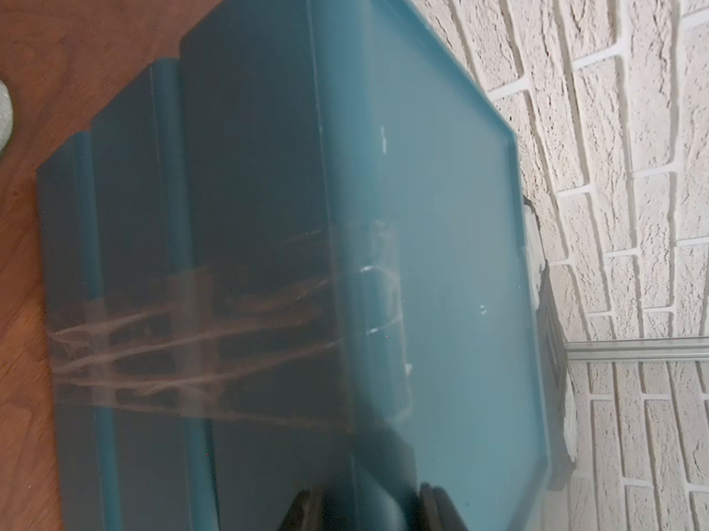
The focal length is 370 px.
1. Judge whether the point at (x=485, y=54) lies more than 20 cm away from the camera.
A. Yes
B. No
A
2. What depth would a depth sensor at the camera report for the point at (x=328, y=488)?
A. 15.2 cm
B. 8.4 cm
B
3. Which is at less depth: the point at (x=475, y=406) or the point at (x=701, y=85)?
A. the point at (x=475, y=406)
B. the point at (x=701, y=85)
A
4. Quick one: depth of the point at (x=18, y=510)?
A. 10.8 cm
B. 20.6 cm
C. 3.0 cm
D. 5.7 cm
B
5. Which one's further back, the point at (x=698, y=281) or the point at (x=538, y=40)?
A. the point at (x=538, y=40)
B. the point at (x=698, y=281)
B
6. Estimate how far the point at (x=701, y=85) lies from the point at (x=18, y=510) in the physical scene.
A. 69.3 cm
B. 38.7 cm
A
